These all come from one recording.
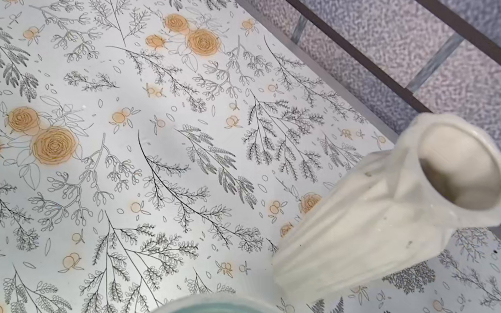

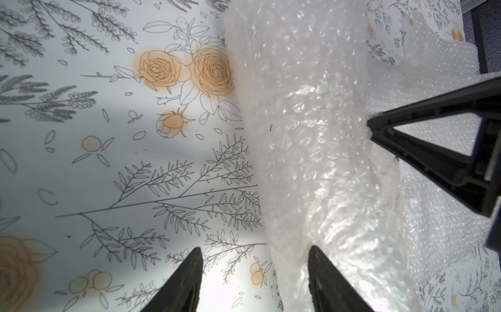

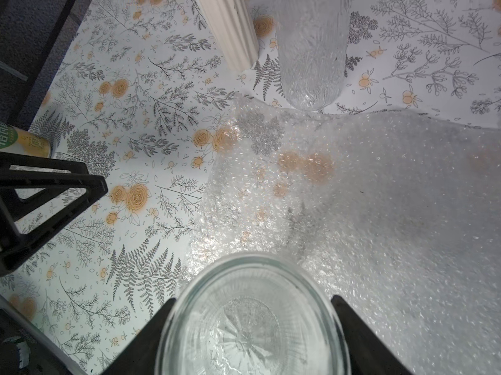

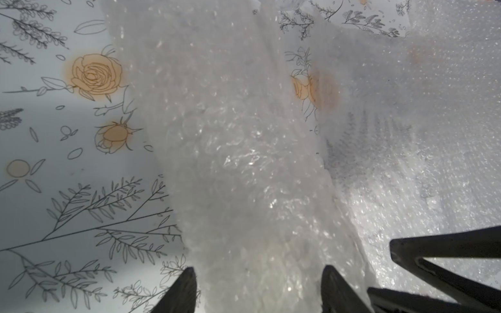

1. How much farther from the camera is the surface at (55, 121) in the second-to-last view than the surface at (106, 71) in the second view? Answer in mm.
329 millimeters
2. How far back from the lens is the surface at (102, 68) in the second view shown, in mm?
115 millimeters
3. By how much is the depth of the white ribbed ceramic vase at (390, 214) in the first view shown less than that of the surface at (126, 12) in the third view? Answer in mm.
293 millimeters
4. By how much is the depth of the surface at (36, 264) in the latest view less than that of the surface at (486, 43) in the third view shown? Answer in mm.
138 millimeters
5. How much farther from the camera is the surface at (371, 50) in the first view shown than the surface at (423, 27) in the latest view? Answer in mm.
127 millimeters
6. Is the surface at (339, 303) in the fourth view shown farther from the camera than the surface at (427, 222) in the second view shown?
no
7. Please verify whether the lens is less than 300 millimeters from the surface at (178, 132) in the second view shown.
yes
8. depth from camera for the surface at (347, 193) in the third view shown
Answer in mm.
262 millimeters
